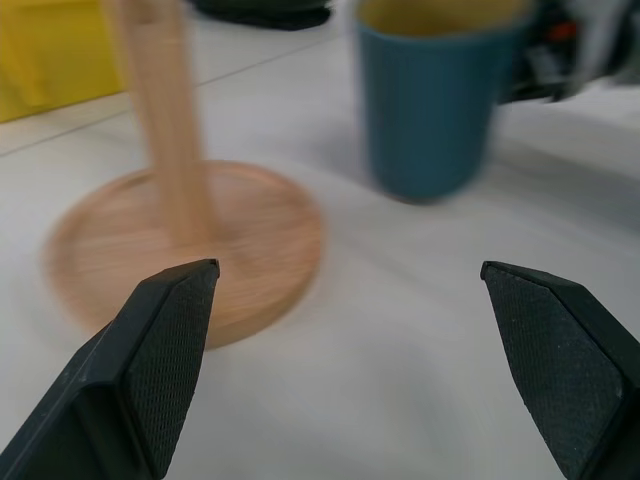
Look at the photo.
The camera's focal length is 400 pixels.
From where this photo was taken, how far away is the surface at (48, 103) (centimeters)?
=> Depth: 30.4cm.
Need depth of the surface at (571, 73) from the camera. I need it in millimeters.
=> Estimated at 218mm.
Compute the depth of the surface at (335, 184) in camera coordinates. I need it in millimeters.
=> Looks like 258mm.
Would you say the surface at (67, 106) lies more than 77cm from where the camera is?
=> nope
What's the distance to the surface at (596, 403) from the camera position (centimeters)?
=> 6.3cm, roughly.
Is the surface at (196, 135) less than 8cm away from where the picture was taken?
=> nope
